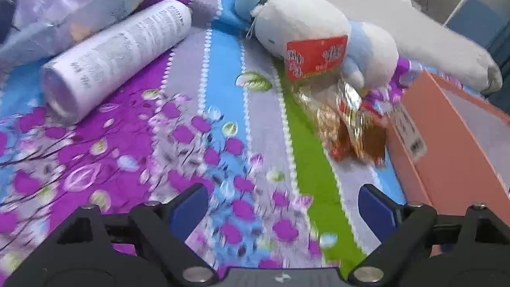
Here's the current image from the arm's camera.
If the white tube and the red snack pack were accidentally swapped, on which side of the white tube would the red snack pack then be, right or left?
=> Left.
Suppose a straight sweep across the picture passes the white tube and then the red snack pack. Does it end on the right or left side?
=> Right.
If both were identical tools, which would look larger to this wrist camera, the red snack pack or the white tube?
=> The white tube.
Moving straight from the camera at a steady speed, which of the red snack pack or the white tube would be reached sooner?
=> The white tube.
